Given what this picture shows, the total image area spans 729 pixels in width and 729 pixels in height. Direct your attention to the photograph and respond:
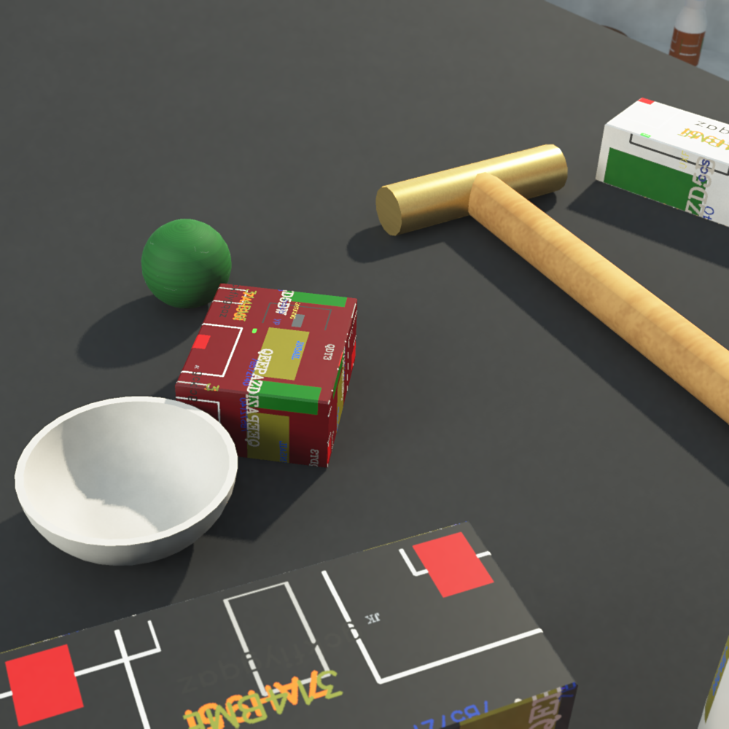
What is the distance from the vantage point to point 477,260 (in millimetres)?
611

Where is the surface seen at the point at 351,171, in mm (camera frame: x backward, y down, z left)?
(-683, -113, 7)

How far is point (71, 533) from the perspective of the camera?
1.334 feet

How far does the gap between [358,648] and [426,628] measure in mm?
21

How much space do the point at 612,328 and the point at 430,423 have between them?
0.110m

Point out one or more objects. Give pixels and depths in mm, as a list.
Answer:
- bowl (127, 479): 466 mm
- hammer (561, 259): 576 mm

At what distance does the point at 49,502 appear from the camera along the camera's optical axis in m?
0.443

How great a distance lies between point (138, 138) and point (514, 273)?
0.835 feet

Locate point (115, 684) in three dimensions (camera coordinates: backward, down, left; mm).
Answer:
(-319, 88, 68)

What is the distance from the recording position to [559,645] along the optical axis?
0.412m

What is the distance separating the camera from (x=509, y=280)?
1.959ft

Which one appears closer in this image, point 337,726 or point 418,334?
point 337,726

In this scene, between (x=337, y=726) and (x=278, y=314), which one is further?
(x=278, y=314)

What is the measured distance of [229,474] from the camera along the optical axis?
1.420 ft

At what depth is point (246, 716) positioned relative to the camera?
12.30 inches

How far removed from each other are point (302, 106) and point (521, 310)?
0.252 metres

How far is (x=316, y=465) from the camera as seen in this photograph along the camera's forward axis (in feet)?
1.574

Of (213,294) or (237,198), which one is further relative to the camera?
(237,198)
